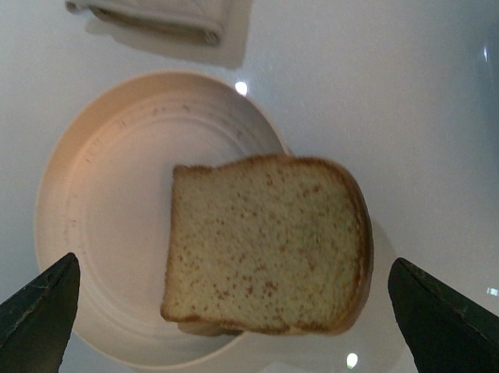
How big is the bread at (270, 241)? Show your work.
True size: about 10.7 cm
Edges: (262, 333), (279, 155)
Size in the image = sqrt((279 - 262)^2 + (333 - 155)^2) = 179 px
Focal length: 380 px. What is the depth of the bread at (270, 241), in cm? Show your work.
Depth = focal length * true size / size in the image = 380 * 10.7 / 179 = 22.7 cm
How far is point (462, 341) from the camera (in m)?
0.075
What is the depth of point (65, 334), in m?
0.092
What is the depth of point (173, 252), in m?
0.274
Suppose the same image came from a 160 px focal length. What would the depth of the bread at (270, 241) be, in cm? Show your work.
Depth = focal length * true size / size in the image = 160 * 10.7 / 179 = 9.6 cm
